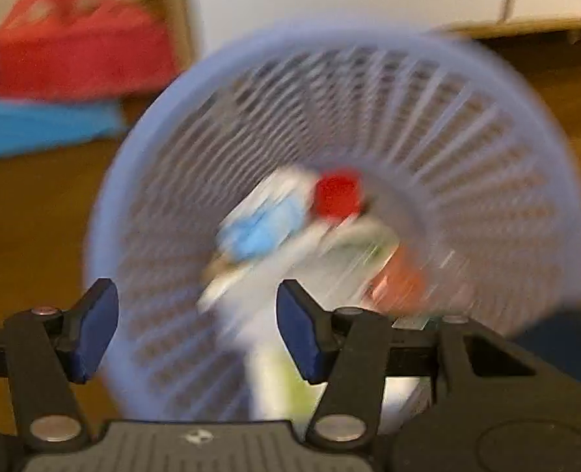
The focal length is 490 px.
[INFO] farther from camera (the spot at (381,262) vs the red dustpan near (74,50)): The red dustpan near (74,50).
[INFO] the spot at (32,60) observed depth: 52 cm.
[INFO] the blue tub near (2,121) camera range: 49 cm.
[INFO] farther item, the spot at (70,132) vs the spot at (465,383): The spot at (70,132).
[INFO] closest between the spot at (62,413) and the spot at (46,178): The spot at (62,413).
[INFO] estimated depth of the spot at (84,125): 54 cm.
